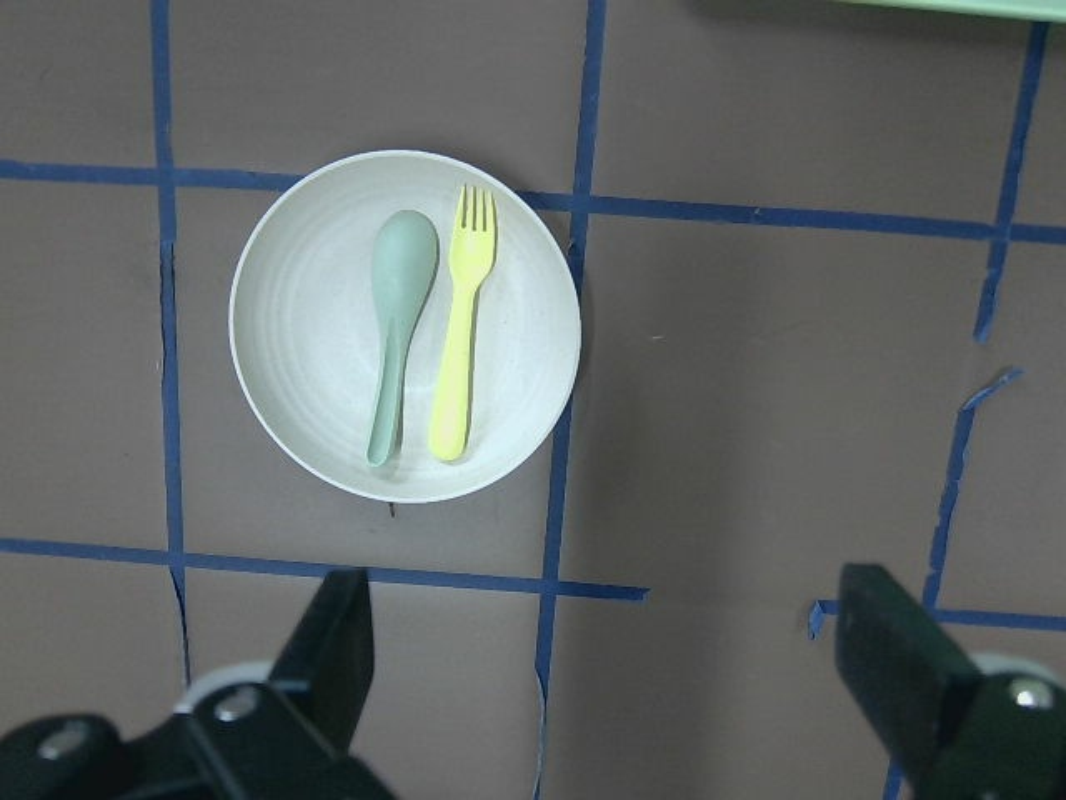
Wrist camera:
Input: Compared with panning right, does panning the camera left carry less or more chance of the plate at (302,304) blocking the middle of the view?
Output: More.
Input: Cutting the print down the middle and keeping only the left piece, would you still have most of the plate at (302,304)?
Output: Yes.
